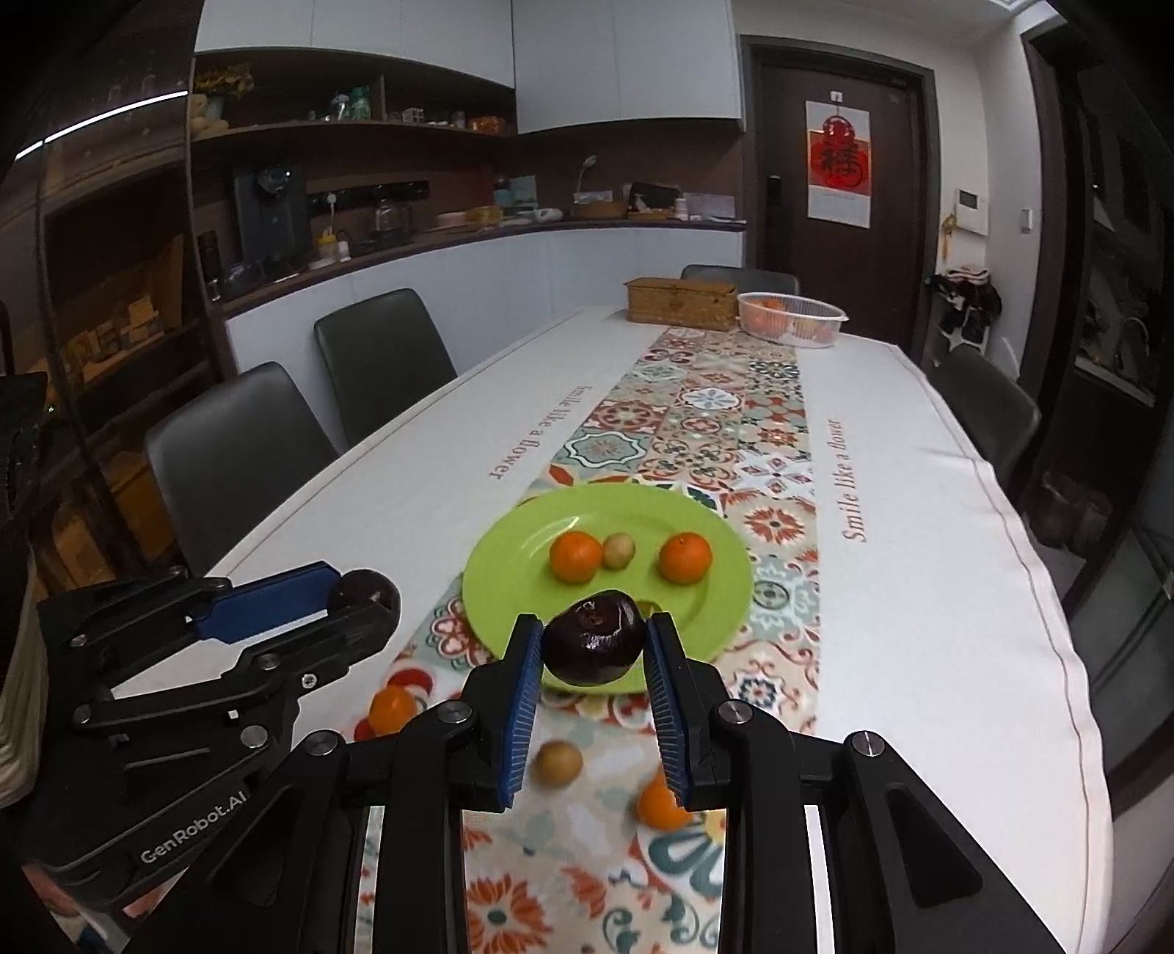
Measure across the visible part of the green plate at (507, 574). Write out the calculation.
Physical size ≈ 22.2 cm
Opposite edges: (466, 568), (751, 573)
Size in the image = √((751 − 466)² + (573 − 568)²) = 285 px
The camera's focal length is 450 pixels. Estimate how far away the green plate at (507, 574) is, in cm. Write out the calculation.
Depth = focal length × physical size / size in the image = 450 × 22.2 / 285 = 35.1 cm
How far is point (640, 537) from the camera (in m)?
0.39
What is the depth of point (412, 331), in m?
1.12
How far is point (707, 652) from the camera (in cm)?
27.3
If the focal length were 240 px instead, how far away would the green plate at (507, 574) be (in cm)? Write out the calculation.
Depth = focal length × physical size / size in the image = 240 × 22.2 / 285 = 18.7 cm
